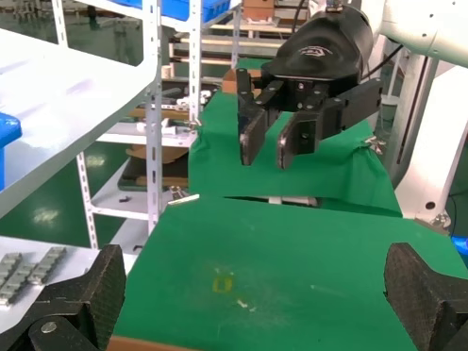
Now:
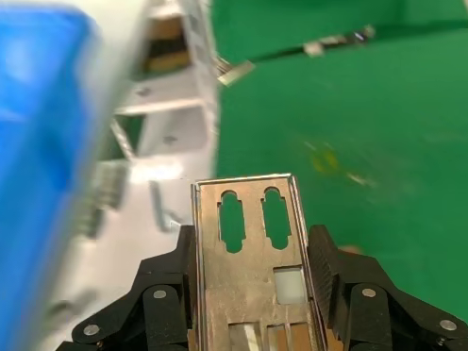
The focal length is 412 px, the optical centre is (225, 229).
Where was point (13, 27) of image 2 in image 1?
out of view
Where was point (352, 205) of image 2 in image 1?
[230, 323]
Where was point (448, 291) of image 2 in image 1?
out of view
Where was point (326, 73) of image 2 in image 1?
[258, 218]
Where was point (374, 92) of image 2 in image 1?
[283, 242]
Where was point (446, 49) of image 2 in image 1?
[350, 225]
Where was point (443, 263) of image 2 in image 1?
out of view
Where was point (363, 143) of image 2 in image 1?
[259, 278]
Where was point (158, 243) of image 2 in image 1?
hidden
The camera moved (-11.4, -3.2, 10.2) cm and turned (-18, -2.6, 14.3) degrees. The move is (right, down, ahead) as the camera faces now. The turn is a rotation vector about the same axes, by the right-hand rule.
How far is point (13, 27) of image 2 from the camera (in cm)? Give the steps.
Same point in image 1: out of view, so can't triangulate
Depth ≈ 22.0 cm
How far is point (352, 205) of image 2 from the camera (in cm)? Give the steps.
Same point in image 1: (230, 323)
Lens distortion: small
Without the rotation = (230, 323) rotated by (18, 2.6, -14.3) degrees = (255, 187)
Disparity in x = 255 - 352 = -97 px
Pixels from centre = 255 - 225 = 30 px
Depth = (focal length · move right - pixels from centre · move ahead) / disparity = (412 · (-11.4) - 30 · 10.2) / (-97) = (-4696.8 - 306) / (-97) = -5002.8 / (-97) = 51.6 cm
